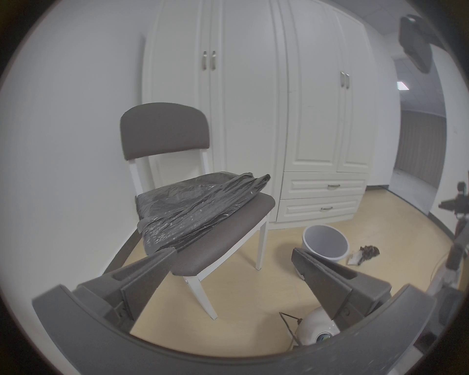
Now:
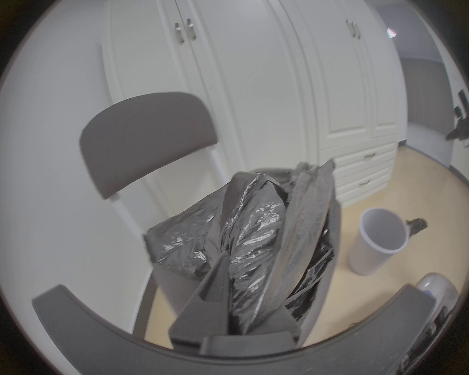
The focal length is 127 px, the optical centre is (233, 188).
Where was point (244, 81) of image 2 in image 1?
[238, 110]
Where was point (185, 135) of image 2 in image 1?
[188, 137]
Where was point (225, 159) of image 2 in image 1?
[211, 161]
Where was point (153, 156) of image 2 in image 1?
[164, 144]
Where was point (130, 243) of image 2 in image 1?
[119, 208]
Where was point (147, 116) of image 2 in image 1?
[168, 119]
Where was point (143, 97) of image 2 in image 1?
[169, 105]
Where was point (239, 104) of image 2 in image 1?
[230, 125]
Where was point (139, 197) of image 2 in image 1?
[138, 173]
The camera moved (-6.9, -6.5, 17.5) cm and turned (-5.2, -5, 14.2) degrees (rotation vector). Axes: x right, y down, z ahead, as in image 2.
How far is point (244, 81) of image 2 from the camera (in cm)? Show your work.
Match in image 1: (238, 110)
Lens distortion: too large to triangulate
Estimated depth ~ 36.1 cm
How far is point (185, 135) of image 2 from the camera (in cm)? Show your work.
Match in image 1: (188, 137)
Lens distortion: small
Without the rotation = (188, 137) rotated by (5.2, 5, -14.2) degrees = (186, 137)
Disparity in y = 137 - 135 = 2 px, too small to triangulate
Estimated depth ~ 33.4 cm
